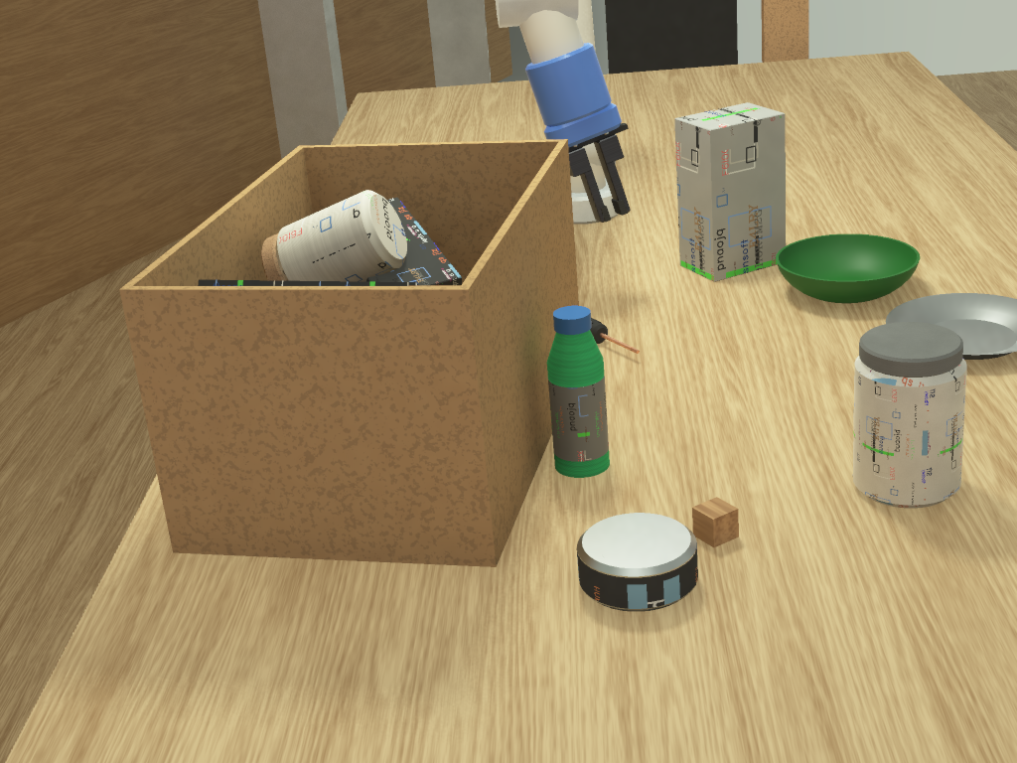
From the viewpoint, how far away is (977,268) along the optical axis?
61.38 inches

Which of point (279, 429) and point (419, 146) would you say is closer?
point (279, 429)

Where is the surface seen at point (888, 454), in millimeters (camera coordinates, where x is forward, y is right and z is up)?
(1097, 284, -55)

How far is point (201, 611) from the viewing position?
41.88 inches

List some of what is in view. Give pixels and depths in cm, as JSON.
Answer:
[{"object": "plate", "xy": [968, 319], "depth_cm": 142.6}, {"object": "bowl", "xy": [847, 265], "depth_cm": 156.8}]

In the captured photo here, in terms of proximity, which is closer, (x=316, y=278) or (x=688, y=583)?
(x=688, y=583)

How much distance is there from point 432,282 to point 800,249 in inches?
20.03

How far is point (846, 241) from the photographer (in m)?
1.57

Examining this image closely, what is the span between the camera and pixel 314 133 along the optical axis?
15.120ft

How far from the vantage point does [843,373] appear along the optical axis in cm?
134.7

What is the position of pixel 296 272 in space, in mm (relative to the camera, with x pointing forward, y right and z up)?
(1230, -178, 91)

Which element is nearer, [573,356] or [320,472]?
[320,472]

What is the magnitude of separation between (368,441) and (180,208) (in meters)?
3.74

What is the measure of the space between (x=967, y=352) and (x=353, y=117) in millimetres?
1323

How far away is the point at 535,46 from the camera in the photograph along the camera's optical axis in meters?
1.46

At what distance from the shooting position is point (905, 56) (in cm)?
249.2

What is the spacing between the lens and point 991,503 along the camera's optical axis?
1.11 metres

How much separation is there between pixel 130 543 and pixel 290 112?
3574mm
